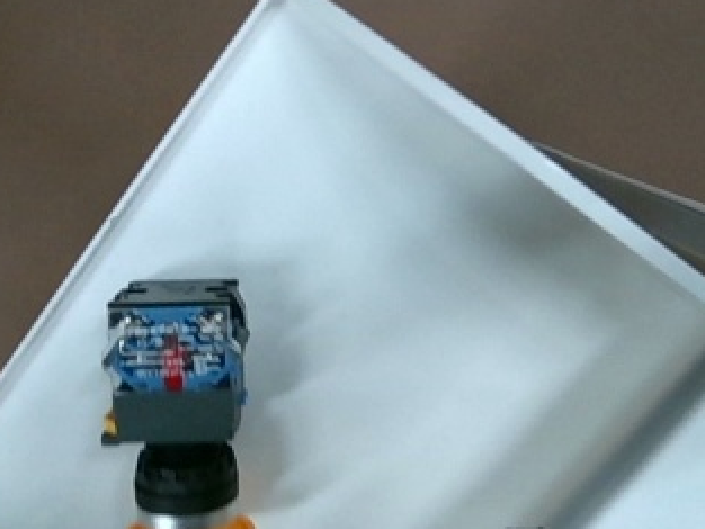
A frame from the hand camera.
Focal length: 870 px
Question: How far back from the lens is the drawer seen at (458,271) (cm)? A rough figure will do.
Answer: Somewhere near 28 cm.

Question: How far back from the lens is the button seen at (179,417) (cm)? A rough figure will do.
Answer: Somewhere near 26 cm.

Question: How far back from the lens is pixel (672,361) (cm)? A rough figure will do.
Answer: Somewhere near 21 cm.

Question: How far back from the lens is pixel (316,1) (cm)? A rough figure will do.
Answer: Somewhere near 23 cm.

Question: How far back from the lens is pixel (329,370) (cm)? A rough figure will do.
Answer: Somewhere near 29 cm.

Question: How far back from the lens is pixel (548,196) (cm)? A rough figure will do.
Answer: Somewhere near 24 cm.

